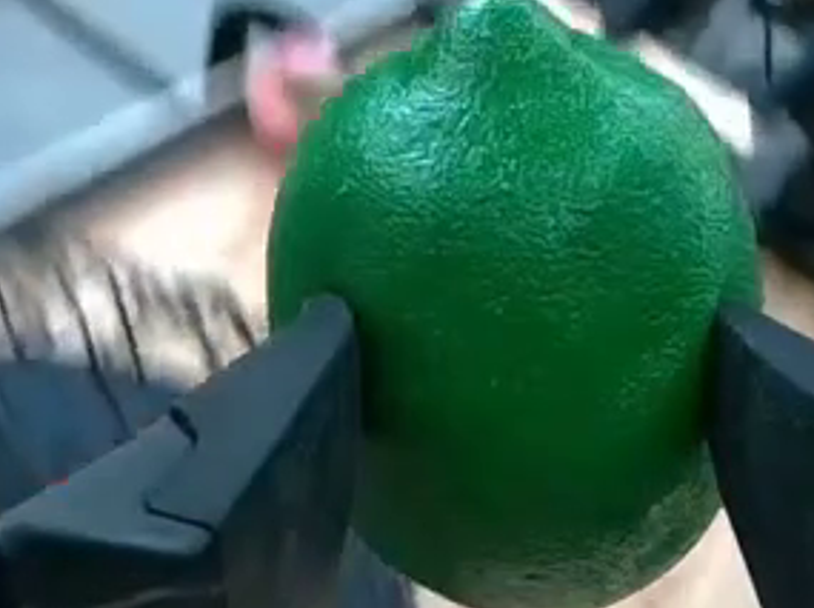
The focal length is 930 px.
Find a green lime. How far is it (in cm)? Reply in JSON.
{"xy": [509, 335], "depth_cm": 9.7}
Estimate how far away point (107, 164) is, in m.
0.589
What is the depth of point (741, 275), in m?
0.108
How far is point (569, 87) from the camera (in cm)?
10.5
